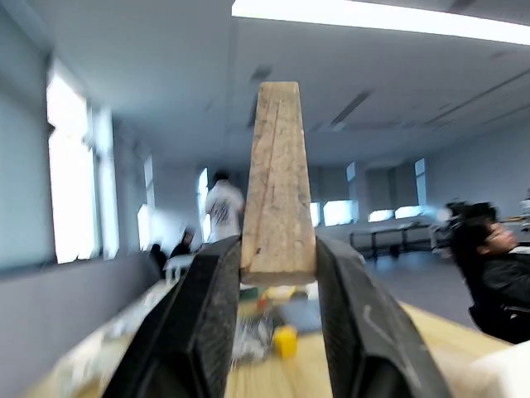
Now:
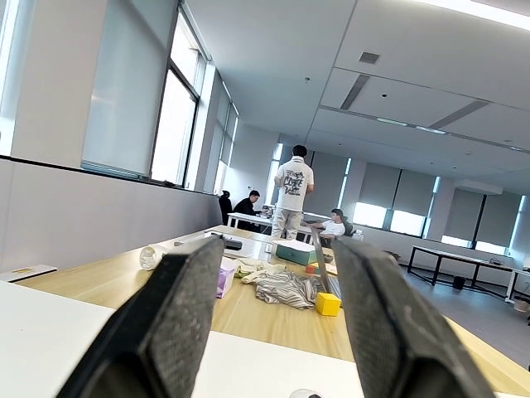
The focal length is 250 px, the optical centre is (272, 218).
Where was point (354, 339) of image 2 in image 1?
on the gripper
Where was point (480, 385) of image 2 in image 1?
on the gripper
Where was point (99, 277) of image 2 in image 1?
out of view
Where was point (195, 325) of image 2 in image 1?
on the gripper
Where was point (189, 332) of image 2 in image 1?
on the gripper
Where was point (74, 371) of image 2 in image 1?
on the gripper
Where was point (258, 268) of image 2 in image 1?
hidden
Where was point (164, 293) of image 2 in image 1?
on the gripper
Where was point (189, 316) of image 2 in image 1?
on the gripper
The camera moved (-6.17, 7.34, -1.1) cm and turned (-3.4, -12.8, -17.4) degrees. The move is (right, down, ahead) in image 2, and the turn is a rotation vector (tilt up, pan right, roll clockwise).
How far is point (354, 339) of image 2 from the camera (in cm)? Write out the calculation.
In image 1: it moves with the camera, so can't triangulate
Depth ≈ 7.8 cm
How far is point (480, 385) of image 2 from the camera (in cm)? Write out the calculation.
In image 1: it moves with the camera, so can't triangulate
Depth ≈ 4.6 cm
